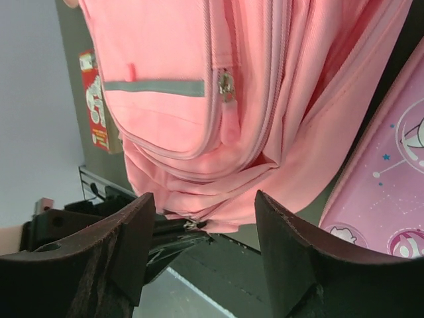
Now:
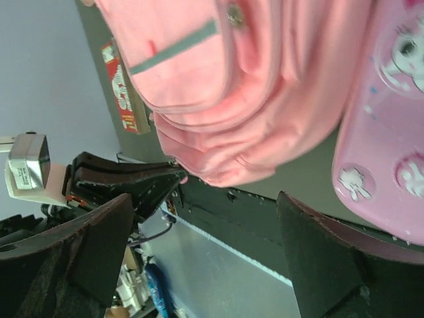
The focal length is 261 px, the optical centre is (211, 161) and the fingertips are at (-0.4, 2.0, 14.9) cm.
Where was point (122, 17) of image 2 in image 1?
[106, 29]
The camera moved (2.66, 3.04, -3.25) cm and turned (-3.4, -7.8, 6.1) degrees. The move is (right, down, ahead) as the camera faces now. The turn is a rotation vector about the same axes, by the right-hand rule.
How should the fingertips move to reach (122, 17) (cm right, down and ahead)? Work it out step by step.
Match in image 1: (106, 29)
Lens distortion: small
With the camera's turn undone = (106, 29) rotated by (3.4, 7.8, -6.1) degrees = (129, 26)
Disparity in y = 26 - 17 = 9 px, too small to triangulate
Depth ≈ 28.6 cm
Right of the camera ≈ -9.9 cm
Down from the camera ≈ -16.0 cm
From the fingertips = (right, down, depth) - fingertips = (-9.9, -16.0, 28.6) - (-0.4, 2.0, 14.9) = (-9.5, -18.0, 13.7) cm
Between the fingers? no
